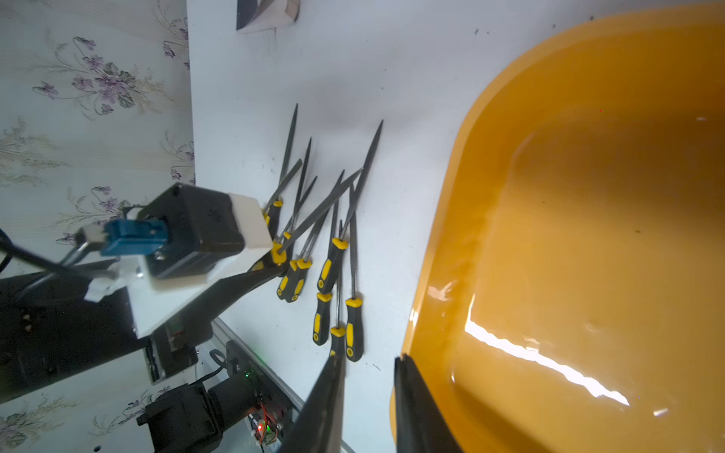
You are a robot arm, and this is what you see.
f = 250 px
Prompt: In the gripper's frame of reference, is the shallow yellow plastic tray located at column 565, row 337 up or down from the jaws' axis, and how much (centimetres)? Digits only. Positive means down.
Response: 4.3

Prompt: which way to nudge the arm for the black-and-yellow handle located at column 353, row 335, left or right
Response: left

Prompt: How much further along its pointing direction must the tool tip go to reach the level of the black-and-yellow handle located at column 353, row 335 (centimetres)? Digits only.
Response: 12.5

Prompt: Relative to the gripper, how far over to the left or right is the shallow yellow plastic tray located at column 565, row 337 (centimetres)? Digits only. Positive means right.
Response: 12.6

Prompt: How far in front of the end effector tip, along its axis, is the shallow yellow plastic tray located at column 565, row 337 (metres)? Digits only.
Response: 0.052

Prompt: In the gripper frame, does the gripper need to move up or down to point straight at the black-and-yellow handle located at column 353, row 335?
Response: down

